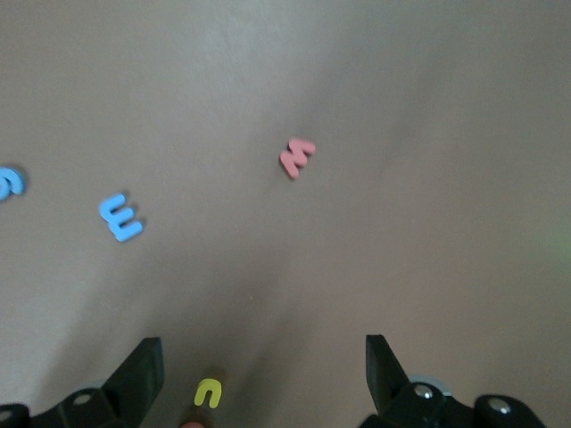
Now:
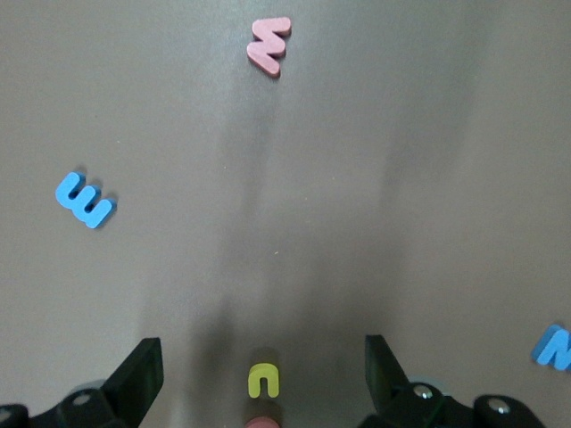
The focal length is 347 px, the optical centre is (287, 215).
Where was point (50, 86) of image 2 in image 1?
[127, 125]
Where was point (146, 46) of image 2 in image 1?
[211, 125]
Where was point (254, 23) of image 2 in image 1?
[290, 139]
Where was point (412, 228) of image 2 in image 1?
[348, 306]
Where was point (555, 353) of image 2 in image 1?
hidden
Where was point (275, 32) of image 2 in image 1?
[303, 150]
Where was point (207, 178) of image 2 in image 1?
[220, 230]
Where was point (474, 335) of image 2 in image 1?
[365, 391]
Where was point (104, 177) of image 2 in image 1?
[142, 205]
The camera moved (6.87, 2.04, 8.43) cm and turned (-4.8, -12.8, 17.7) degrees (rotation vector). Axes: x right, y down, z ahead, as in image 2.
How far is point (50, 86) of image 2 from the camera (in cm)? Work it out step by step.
In image 1: (127, 125)
Lens distortion: small
Corrected for the turn = (127, 125) rotated by (4.8, 12.8, -17.7) degrees = (188, 141)
Shift in x = 188 - 50 = 138 px
Pixels from centre = 188 - 287 = -99 px
Depth = (focal length * move right - pixels from centre * move ahead) / shift = (347 * 6.87 - (-99) * 8.43) / 138 = (2383.89 - (-834.57)) / 138 = 3218.46 / 138 = 23.3 cm
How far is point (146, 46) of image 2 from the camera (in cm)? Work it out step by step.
In image 1: (211, 125)
Lens distortion: small
Corrected for the turn = (211, 125) rotated by (4.8, 12.8, -17.7) degrees = (260, 113)
Shift in x = 260 - 146 = 114 px
Pixels from centre = 260 - 287 = -27 px
Depth = (focal length * move right - pixels from centre * move ahead) / shift = (347 * 6.87 - (-27) * 8.43) / 114 = (2383.89 - (-227.61)) / 114 = 2611.5 / 114 = 22.9 cm
